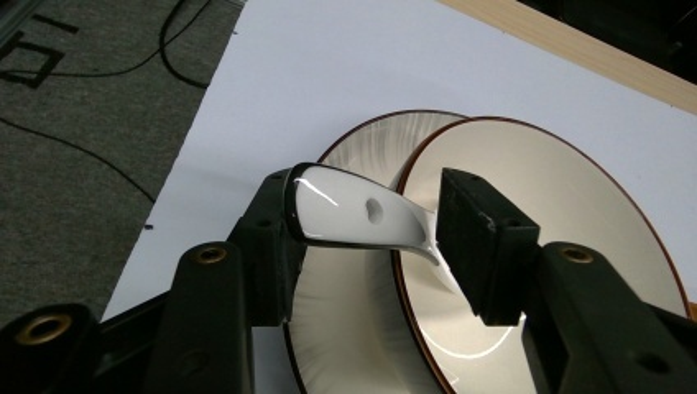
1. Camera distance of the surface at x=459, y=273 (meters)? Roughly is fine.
0.09 meters or so.
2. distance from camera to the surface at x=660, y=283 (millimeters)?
Its depth is about 131 millimeters.
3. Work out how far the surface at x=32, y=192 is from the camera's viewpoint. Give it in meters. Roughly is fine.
It's 0.72 meters away.
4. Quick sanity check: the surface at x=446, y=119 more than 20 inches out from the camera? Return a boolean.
false
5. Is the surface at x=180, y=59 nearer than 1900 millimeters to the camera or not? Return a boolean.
true
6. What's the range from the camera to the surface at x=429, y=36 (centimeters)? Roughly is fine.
Roughly 26 centimeters from the viewpoint.
